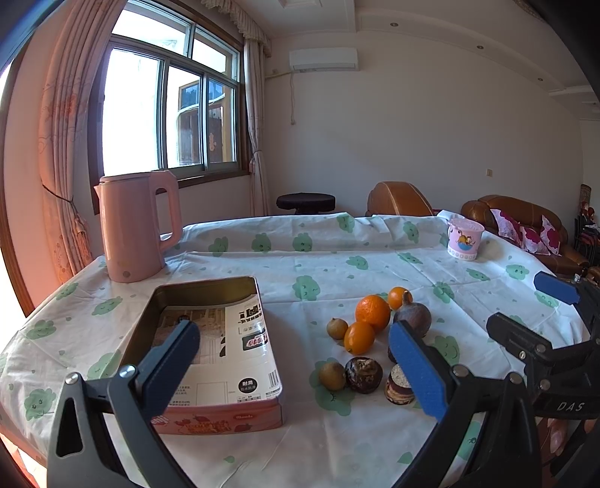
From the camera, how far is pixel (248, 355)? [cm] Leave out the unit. 23.3
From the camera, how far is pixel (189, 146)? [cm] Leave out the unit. 157.3
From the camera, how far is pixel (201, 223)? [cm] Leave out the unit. 55.1
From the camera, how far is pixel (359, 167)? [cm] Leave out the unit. 237.2
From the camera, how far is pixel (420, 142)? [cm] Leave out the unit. 207.7
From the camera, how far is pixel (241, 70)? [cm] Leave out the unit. 184.9
